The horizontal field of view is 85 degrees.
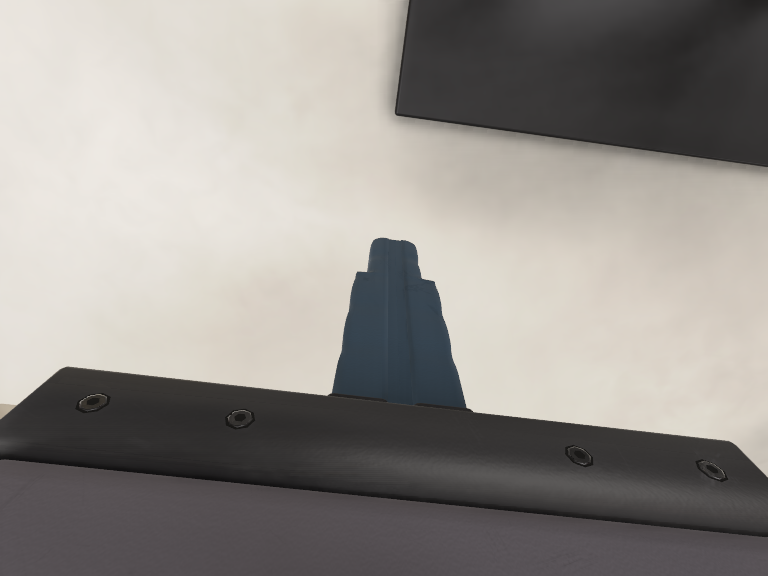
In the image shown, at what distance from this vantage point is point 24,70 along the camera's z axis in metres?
0.240

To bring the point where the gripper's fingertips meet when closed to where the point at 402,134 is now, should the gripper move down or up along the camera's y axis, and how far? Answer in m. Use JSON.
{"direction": "up", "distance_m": 0.080}

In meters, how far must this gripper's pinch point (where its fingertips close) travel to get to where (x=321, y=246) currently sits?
0.090

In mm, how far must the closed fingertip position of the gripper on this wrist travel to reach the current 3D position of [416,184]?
80

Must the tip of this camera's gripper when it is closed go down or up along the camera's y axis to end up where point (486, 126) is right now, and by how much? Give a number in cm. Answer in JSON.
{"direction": "up", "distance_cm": 7.9}

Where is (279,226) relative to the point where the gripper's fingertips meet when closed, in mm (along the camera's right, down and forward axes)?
(-73, -28, 70)

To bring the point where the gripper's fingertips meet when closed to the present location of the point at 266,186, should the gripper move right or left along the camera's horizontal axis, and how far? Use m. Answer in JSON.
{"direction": "left", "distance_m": 0.078}

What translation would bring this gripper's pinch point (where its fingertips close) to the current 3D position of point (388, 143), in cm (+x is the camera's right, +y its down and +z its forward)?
(-0.1, -7.5, 4.7)

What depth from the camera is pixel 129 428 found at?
0.066 metres

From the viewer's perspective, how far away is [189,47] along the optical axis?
234mm

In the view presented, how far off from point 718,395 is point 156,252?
438 millimetres

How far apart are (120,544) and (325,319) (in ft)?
0.850

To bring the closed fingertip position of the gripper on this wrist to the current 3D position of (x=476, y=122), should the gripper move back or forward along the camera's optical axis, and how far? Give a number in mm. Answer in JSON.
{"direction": "forward", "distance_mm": 30}

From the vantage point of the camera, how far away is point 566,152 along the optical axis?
25.6 cm

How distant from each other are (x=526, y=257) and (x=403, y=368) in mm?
204

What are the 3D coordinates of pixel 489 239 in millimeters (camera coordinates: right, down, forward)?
(70, -32, 280)

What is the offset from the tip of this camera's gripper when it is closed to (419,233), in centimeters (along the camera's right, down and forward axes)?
(2.0, -2.3, 7.1)

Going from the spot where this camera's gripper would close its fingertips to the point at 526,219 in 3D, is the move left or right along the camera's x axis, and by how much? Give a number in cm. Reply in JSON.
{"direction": "right", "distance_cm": 8.9}

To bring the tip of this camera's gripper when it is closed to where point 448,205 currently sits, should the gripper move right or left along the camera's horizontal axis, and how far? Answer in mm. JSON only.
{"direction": "right", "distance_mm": 38}

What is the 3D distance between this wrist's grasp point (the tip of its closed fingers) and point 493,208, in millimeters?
100
